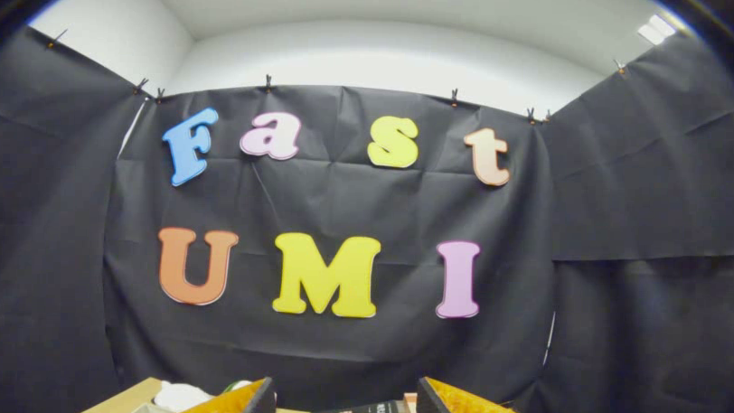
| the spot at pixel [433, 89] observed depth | 1307 millimetres |
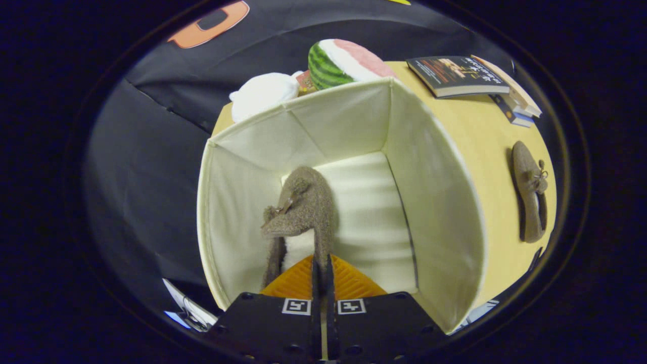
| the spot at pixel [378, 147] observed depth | 226 millimetres |
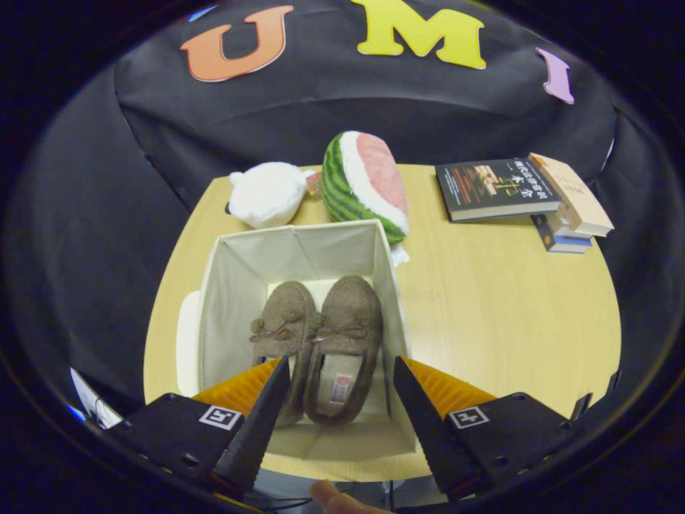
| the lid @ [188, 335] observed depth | 359 millimetres |
